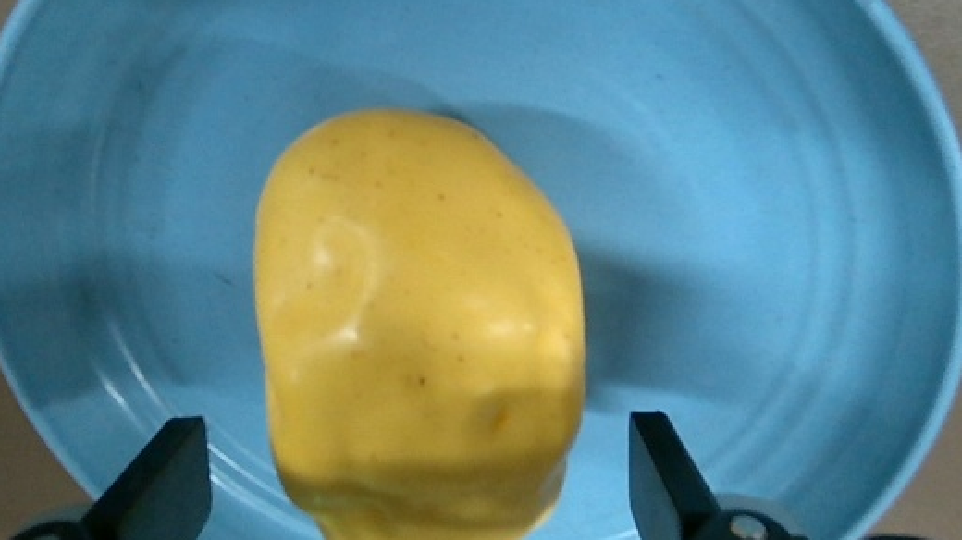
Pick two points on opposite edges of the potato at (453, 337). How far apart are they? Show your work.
True size ≈ 5.7 cm
Opposite edges: (263, 348), (583, 330)
Size in the image = sqrt((583 - 263)^2 + (348 - 330)^2) = 321 px
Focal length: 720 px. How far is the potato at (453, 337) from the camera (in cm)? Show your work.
Distance = focal length * true size / size in the image = 720 * 5.7 / 321 = 12.8 cm
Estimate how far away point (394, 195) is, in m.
0.123
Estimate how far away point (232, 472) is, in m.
0.182
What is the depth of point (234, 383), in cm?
17.3
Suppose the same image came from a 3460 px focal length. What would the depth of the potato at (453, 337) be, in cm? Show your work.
Distance = focal length * true size / size in the image = 3460 * 5.7 / 321 = 61.4 cm
